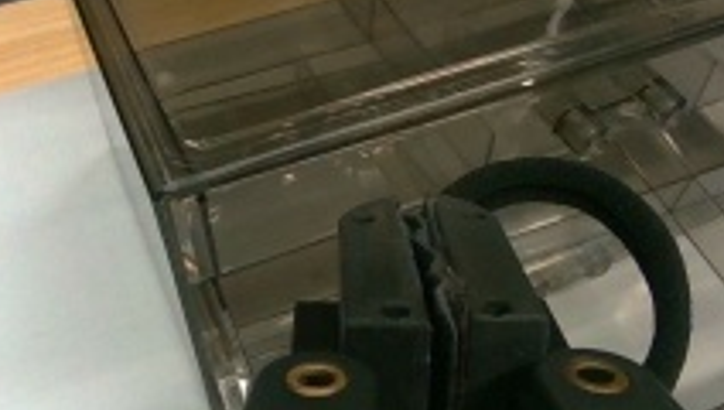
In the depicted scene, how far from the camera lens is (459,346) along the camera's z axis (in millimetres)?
80

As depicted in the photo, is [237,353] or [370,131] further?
[237,353]

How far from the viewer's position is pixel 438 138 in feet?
0.576

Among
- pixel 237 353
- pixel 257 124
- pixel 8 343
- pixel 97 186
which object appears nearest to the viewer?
pixel 257 124

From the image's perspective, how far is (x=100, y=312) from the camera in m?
0.247

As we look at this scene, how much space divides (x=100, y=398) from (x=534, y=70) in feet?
0.530

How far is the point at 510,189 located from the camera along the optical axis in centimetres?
11.8

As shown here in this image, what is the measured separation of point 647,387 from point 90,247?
0.230 metres

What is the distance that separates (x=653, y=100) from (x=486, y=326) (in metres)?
0.137

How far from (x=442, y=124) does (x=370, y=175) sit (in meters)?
0.020

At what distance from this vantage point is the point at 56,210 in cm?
27.5

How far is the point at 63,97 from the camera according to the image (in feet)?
1.030

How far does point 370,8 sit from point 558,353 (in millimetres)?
163

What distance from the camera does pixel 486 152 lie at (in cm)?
18.7

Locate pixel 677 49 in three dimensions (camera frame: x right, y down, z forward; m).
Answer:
(0.081, -0.040, 0.193)

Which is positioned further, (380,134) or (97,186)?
(97,186)

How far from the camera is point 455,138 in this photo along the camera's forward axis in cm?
17.8

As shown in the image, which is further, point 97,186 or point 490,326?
point 97,186

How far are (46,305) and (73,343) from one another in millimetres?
19

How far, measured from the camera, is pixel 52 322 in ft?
0.800

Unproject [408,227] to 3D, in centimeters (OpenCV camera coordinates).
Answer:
(0.7, 0.3, 10.6)

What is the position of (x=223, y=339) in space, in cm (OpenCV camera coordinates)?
(-3.5, 3.4, 18.3)

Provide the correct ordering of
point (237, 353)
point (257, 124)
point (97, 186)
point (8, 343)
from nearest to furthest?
point (257, 124)
point (237, 353)
point (8, 343)
point (97, 186)
